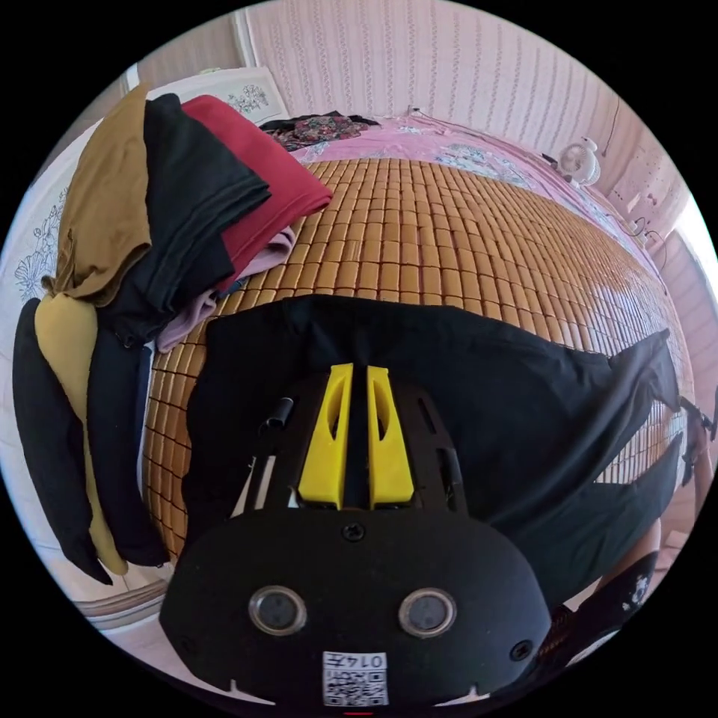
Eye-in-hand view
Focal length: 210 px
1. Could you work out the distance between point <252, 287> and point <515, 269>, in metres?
approx 0.350 m
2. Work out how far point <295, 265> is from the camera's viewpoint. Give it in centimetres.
24.0 cm or so.
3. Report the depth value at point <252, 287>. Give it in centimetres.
It's 23.4 cm away.
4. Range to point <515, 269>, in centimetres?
I'd estimate 22.5 cm.
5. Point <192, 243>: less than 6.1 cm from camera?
no
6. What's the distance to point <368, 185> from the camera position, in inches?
Roughly 11.9 in from the viewpoint.
